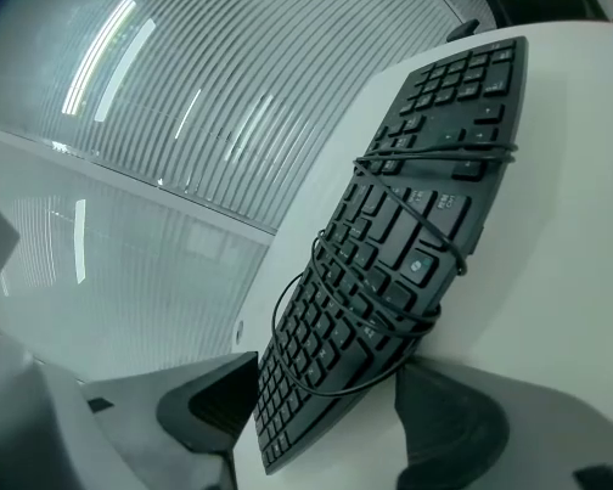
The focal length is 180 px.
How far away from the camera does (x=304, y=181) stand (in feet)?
1.376

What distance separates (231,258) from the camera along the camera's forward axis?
0.465 metres

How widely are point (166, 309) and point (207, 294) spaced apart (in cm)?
14.4

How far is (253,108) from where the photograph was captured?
0.347m

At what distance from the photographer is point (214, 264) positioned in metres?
0.459

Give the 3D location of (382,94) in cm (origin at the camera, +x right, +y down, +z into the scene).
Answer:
(12.3, -26.3, 25.4)

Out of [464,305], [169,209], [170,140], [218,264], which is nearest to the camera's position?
[464,305]

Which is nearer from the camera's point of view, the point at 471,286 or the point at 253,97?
the point at 471,286

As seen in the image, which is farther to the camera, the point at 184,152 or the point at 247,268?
the point at 247,268

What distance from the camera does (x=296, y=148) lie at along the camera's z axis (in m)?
0.404

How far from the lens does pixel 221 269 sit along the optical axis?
0.470 meters

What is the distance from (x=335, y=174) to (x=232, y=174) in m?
0.239

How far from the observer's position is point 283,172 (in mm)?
419

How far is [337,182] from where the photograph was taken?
0.274 metres

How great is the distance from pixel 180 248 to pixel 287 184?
308 mm

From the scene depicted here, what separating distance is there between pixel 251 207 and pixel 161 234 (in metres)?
0.232

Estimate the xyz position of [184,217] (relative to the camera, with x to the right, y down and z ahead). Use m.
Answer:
(-0.286, -0.068, 0.395)

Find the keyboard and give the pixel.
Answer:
[398, 249]
